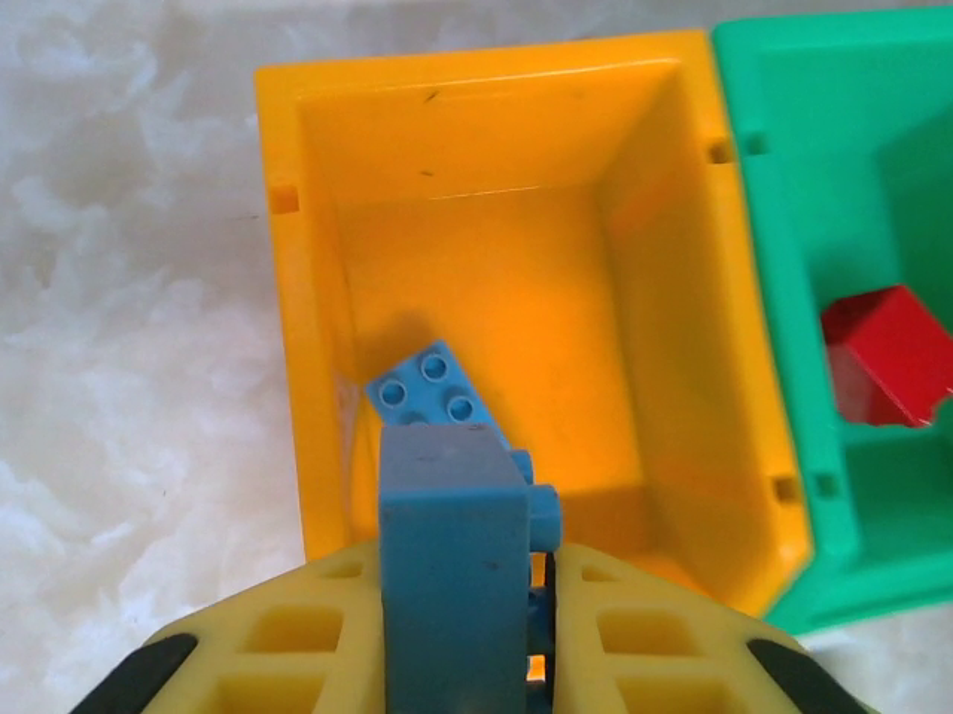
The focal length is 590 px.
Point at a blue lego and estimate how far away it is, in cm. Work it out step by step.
Pixel: (462, 521)
Endpoints: (381, 568), (527, 568)
Size in pixels = 527 - 381 = 146 px
True size ≈ 1.8 cm
Distance = focal length × true size / size in pixels = 590 × 1.8 / 146 = 7.3 cm
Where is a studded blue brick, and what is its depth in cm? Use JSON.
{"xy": [428, 390], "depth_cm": 19.8}
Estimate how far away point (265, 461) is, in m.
0.211
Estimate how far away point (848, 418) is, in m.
0.226
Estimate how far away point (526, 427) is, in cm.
21.8
